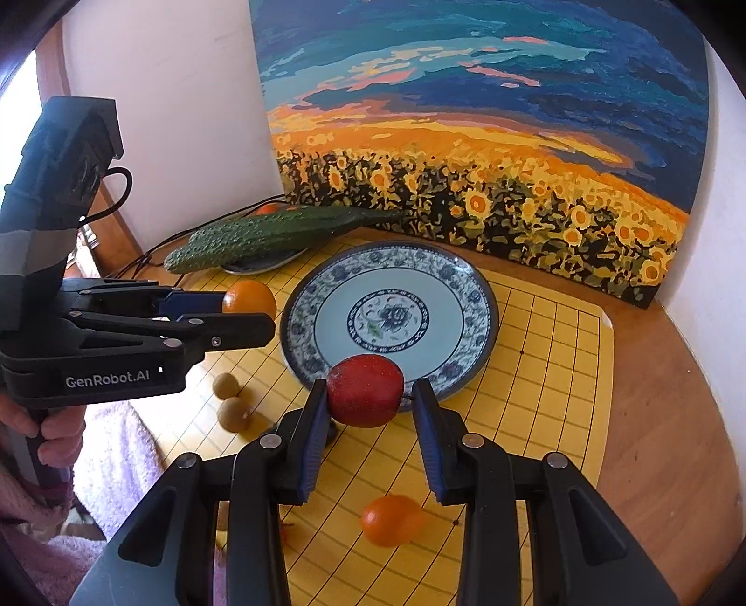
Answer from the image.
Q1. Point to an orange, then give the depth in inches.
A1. (250, 299), 6 inches

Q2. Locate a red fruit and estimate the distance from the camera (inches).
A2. (365, 389), 4 inches

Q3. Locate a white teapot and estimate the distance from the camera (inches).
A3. can't see any white teapot

